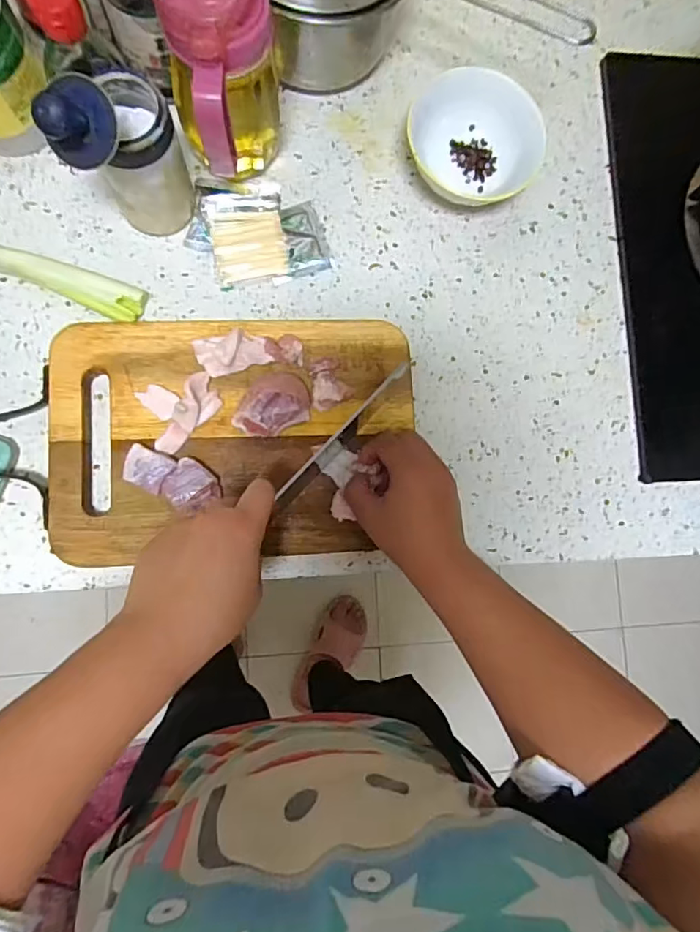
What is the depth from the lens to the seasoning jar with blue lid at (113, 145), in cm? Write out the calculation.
Opposite edges: (48, 83), (192, 216)
Actual span across the view ≈ 14.8 cm
Span in the image = sqrt((192 - 48)^2 + (216 - 83)^2) = 196 px
Focal length ≈ 530 px
Distance = focal length * actual span / span in the image = 530 * 14.8 / 196 = 40.0 cm
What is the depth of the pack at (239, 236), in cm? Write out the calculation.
Opposite edges: (247, 186), (265, 280)
Actual span across the view ≈ 8.6 cm
Span in the image = sqrt((265 - 247)^2 + (280 - 186)^2) = 96 px
Distance = focal length * actual span / span in the image = 530 * 8.6 / 96 = 47.5 cm
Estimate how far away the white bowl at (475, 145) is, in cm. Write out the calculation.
Opposite edges: (406, 137), (546, 137)
Actual span across the view ≈ 13.0 cm
Span in the image = 546 - 406 = 140 px
Distance = focal length * actual span / span in the image = 530 * 13.0 / 140 = 49.2 cm
